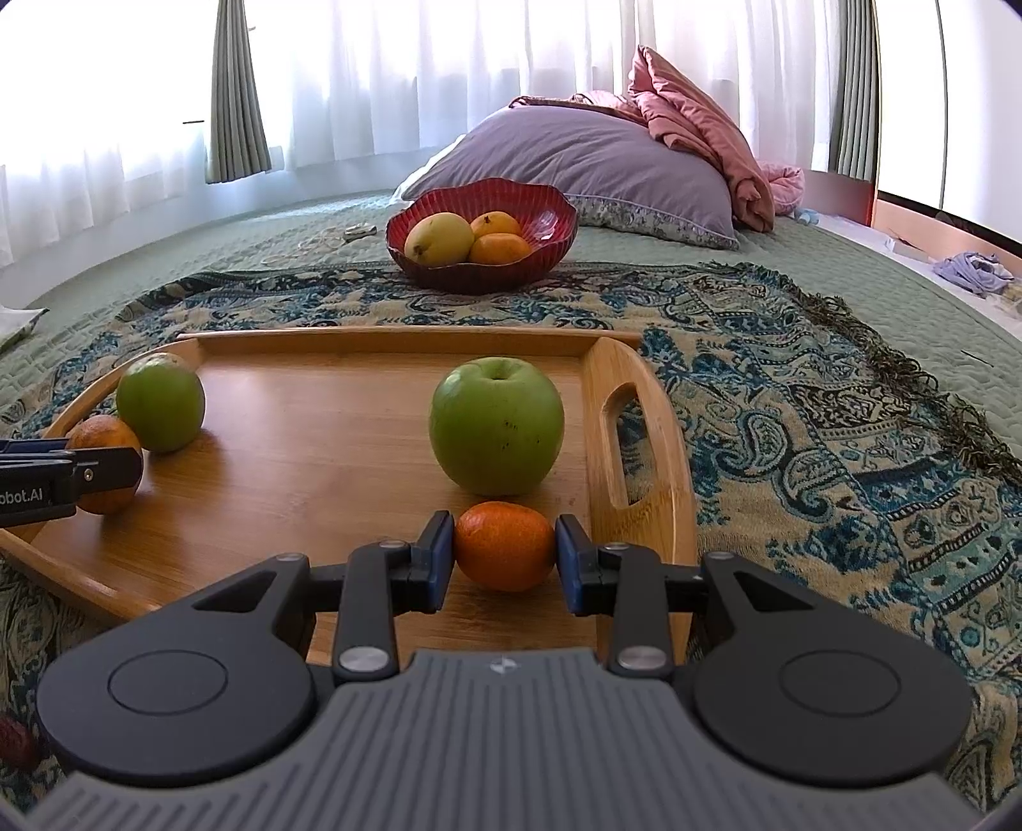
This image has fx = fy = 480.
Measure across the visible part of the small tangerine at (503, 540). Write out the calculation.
Physical span ~ 2.7 cm
Edges: (502, 592), (505, 502)
Span in pixels = sqrt((505 - 502)**2 + (592 - 502)**2) = 90 px
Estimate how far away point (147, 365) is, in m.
0.21
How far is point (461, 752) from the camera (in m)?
0.04
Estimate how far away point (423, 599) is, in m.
0.09
